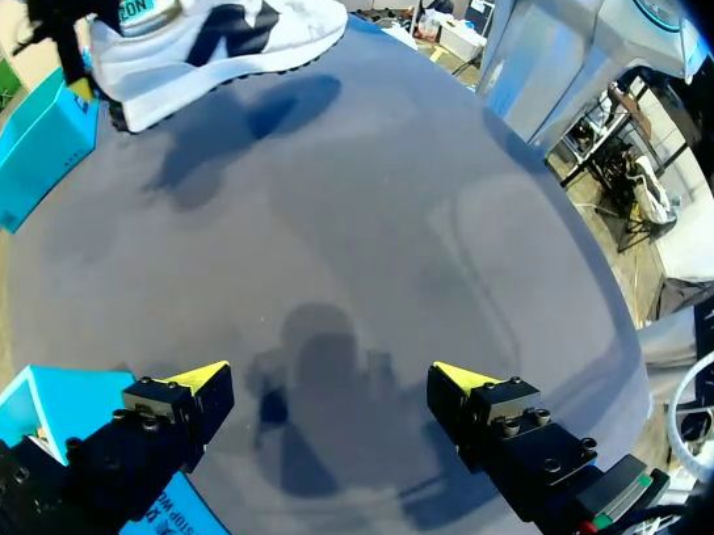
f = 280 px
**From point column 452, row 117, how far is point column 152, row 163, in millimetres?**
447 mm

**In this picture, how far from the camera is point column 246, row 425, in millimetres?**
216 mm

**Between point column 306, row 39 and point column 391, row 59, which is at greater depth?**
point column 391, row 59

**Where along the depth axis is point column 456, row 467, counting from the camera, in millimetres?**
221 mm

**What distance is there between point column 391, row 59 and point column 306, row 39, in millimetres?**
276 mm

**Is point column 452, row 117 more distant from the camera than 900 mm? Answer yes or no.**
no

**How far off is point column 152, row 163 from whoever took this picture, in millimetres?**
292 mm

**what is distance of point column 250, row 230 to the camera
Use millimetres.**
276 mm

